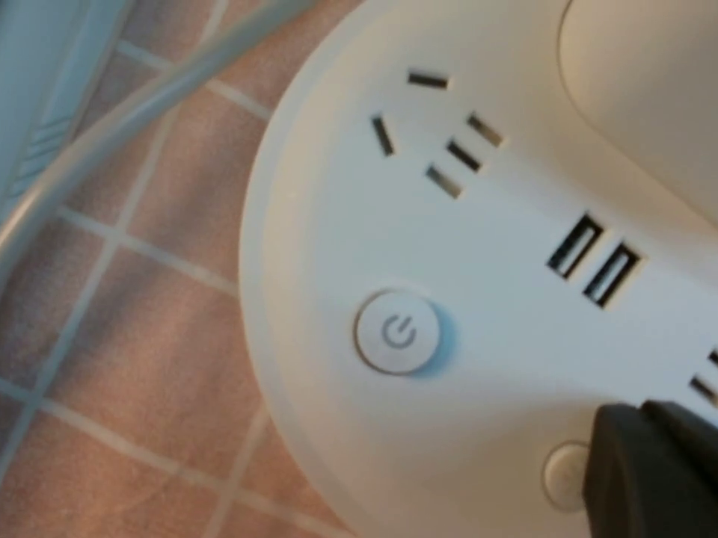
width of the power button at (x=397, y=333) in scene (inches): 0.6
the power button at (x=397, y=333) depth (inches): 4.7
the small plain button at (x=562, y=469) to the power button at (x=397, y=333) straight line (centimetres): 3.8
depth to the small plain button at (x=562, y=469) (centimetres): 12.1
